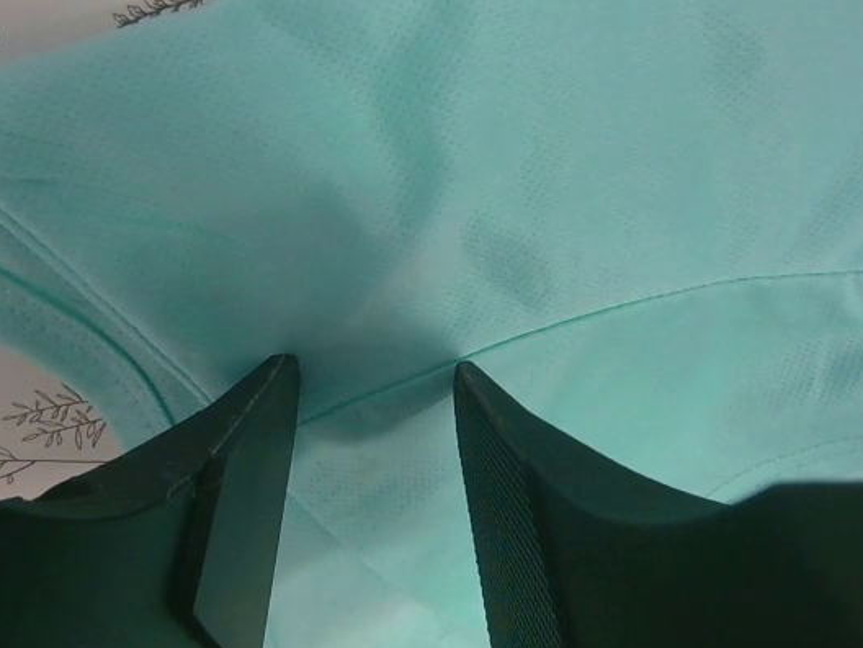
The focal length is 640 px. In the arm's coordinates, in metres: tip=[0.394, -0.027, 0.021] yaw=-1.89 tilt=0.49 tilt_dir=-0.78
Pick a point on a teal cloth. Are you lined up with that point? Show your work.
Teal cloth: at (590, 153)
Where the gripper would land: (368, 366)
Error right in the picture ≈ 0.049 m
Error up in the picture ≈ 0.049 m
Picture right, in the arm's axes = (cos(yaw), sin(yaw)) = (cos(-1.89), sin(-1.89)) = (-0.314, -0.949)
Picture up, in the arm's axes = (-sin(yaw), cos(yaw)) = (0.949, -0.314)
Move = error right × picture right + error up × picture up = 0.049 × (-0.314, -0.949) + 0.049 × (0.949, -0.314) = (0.031, -0.062) m
Goal = tip + move = (0.394, -0.027) + (0.031, -0.062) = (0.425, -0.089) m
Length of the move = √(0.031² + (-0.062)²) = 0.069 m
Lined up (within 0.02 m)? 0.069 ≥ 0.02, so no
